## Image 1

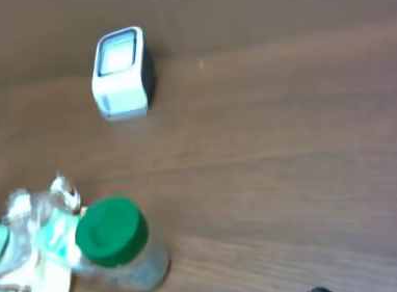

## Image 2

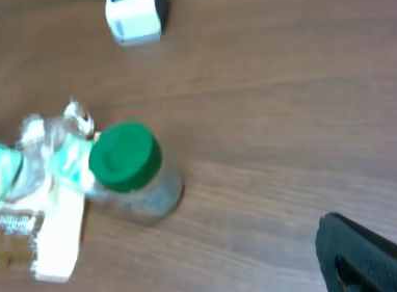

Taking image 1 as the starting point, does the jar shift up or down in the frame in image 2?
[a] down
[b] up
[b] up
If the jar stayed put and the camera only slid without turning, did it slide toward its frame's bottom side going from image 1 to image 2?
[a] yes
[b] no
[a] yes
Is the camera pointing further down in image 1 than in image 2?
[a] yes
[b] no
[b] no
